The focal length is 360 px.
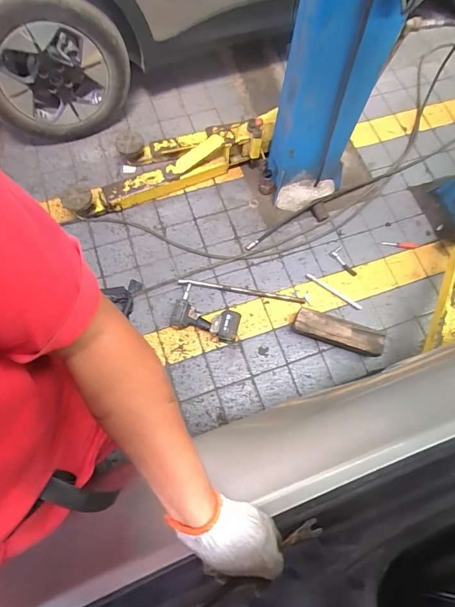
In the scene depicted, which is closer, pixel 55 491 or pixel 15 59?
pixel 55 491

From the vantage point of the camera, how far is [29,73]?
1655 millimetres

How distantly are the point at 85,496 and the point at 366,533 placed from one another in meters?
0.349

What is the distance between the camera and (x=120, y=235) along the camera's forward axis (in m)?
1.711

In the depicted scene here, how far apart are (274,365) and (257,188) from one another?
881mm

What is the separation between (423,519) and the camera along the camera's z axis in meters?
0.452

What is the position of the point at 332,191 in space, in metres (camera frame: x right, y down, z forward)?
(0.503, -0.531, 1.692)

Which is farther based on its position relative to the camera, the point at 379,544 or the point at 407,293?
the point at 407,293

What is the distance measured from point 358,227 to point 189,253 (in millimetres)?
791

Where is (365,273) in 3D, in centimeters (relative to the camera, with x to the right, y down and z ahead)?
(61.4, -13.2, 157.1)

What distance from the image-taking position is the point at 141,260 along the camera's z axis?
5.420 feet

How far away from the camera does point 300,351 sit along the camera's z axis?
1.474m

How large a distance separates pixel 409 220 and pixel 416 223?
3.5 centimetres

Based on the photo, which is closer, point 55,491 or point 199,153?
point 55,491

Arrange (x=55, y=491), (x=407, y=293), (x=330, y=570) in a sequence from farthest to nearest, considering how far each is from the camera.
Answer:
(x=407, y=293), (x=330, y=570), (x=55, y=491)

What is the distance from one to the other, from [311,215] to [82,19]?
52.14 inches

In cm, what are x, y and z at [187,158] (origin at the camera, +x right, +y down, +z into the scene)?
(-19.3, -71.1, 176.8)

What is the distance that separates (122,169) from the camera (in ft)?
6.212

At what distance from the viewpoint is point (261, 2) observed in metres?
1.718

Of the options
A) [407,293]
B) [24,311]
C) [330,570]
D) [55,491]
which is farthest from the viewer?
[407,293]

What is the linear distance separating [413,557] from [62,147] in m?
2.226

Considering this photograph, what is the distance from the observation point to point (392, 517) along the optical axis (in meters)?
0.451

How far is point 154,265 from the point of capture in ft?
5.365
